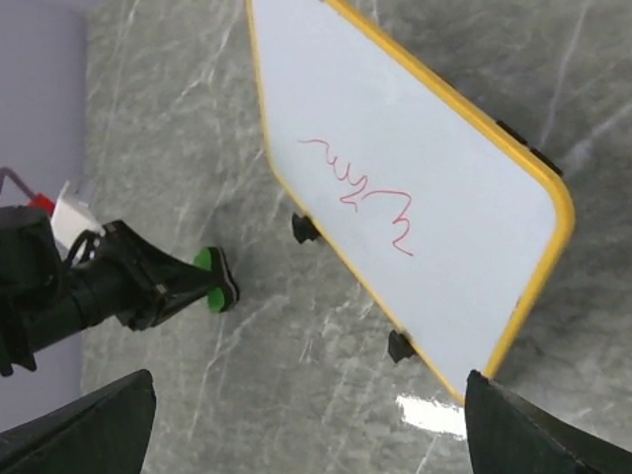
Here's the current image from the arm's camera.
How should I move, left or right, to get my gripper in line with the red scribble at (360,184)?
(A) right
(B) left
(A) right
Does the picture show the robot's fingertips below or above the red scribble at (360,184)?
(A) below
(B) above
(A) below
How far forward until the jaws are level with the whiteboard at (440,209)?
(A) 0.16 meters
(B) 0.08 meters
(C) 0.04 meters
(A) 0.16 meters
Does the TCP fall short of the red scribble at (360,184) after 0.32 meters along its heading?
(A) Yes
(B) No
(B) No
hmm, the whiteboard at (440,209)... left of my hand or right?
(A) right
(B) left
(A) right
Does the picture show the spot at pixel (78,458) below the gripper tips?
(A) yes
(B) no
(A) yes
